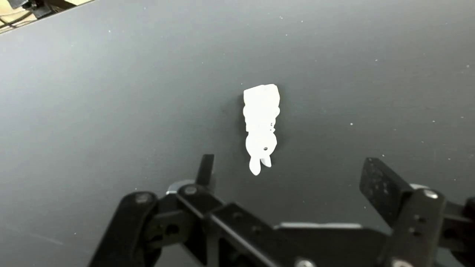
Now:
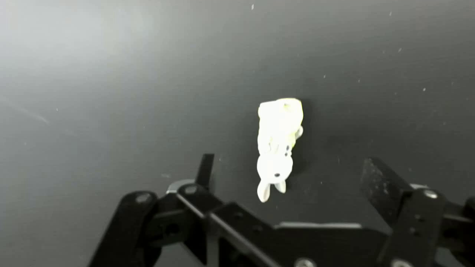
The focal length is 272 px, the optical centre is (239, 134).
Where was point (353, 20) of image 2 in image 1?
[323, 165]
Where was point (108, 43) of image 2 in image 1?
[137, 179]
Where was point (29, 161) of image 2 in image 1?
out of view
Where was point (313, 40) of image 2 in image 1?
[298, 176]
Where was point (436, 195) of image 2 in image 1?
on the gripper
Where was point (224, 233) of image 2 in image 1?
on the gripper
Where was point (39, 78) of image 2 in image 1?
[64, 207]
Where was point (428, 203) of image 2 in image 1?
on the gripper
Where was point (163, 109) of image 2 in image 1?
hidden
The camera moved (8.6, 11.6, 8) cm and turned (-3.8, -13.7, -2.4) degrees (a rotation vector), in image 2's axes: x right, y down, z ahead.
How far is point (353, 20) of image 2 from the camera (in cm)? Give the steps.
In image 1: (323, 165)
Lens distortion: small
Corrected for the turn = (323, 165) rotated by (3.8, 13.7, 2.4) degrees = (400, 155)
Shift in y = 155 - 20 = 135 px
Pixels from centre = 155 - 134 = 21 px
Depth = (focal length × move down - pixels from centre × move ahead) / shift = (272 × 11.6 - 21 × 8) / 135 = (3155.2 - 168) / 135 = 2987.2 / 135 = 22.1 cm
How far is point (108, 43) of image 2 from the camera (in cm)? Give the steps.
In image 1: (137, 179)
Lens distortion: small
Corrected for the turn = (137, 179) rotated by (3.8, 13.7, 2.4) degrees = (206, 156)
Shift in y = 156 - 43 = 113 px
Pixels from centre = 156 - 134 = 22 px
Depth = (focal length × move down - pixels from centre × move ahead) / shift = (272 × 11.6 - 22 × 8) / 113 = (3155.2 - 176) / 113 = 2979.2 / 113 = 26.4 cm
